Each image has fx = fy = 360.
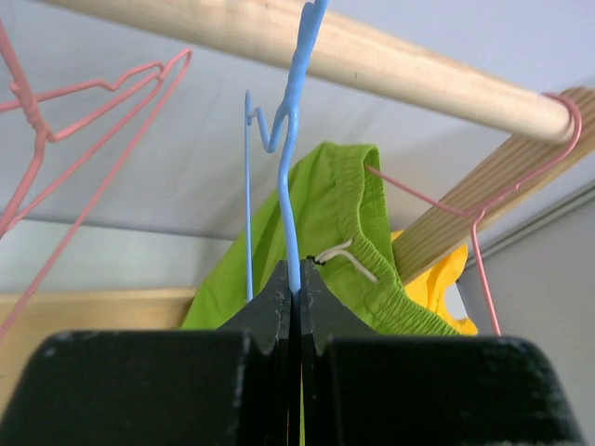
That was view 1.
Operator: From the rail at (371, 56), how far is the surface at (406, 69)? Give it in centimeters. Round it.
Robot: I'd say 2 cm.
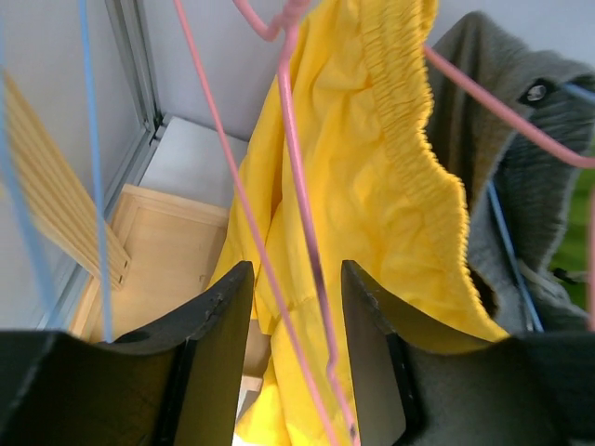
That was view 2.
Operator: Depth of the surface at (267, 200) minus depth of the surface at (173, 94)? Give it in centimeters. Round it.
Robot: That's about -17 cm.
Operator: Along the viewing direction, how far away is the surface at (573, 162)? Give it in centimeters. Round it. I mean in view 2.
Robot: It's about 14 cm away.
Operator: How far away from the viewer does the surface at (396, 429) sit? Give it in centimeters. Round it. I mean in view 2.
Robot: The surface at (396, 429) sits about 7 cm away.
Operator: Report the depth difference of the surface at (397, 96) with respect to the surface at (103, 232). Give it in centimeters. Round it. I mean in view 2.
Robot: About -16 cm.
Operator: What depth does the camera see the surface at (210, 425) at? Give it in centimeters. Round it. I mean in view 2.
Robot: About 8 cm.
